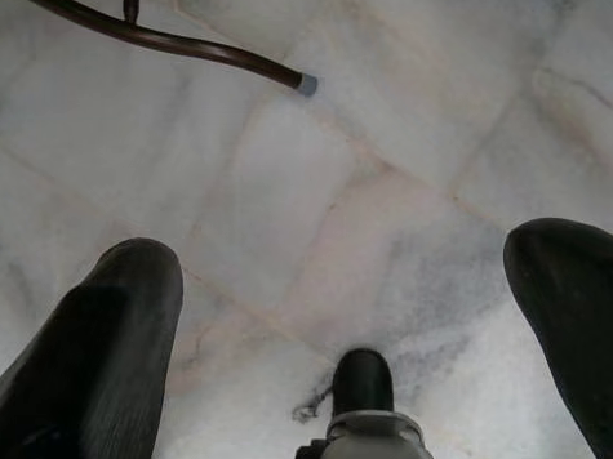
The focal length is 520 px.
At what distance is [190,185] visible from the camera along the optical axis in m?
0.672

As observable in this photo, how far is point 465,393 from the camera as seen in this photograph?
2.048 feet

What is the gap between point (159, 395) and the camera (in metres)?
0.087

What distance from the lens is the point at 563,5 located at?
67.3 centimetres

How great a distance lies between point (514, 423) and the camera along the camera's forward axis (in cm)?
61.8

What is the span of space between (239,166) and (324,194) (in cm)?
11.4

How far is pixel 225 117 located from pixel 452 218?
312mm

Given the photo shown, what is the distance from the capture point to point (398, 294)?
64.0 centimetres

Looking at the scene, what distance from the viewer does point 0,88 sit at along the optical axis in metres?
0.707

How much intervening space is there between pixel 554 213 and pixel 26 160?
680 mm

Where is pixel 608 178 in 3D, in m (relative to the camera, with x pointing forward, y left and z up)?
(0.649, -0.363, 0.061)

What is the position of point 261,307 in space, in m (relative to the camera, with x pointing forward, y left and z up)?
(0.649, 0.056, -0.097)

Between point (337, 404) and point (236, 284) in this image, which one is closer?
point (337, 404)

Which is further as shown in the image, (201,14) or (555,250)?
(201,14)

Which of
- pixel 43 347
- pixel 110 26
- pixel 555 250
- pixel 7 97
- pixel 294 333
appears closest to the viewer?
pixel 43 347

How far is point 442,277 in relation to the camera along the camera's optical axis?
640 millimetres

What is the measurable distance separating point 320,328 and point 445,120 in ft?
0.984

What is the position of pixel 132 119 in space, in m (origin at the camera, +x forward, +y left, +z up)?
(0.686, 0.230, 0.145)

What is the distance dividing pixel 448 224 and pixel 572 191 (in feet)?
0.503

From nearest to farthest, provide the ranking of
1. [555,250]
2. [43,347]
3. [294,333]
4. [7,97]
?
[43,347], [555,250], [294,333], [7,97]

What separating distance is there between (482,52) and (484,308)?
0.319 meters

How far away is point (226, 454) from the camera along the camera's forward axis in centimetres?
63.2

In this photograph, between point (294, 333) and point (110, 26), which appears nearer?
point (110, 26)
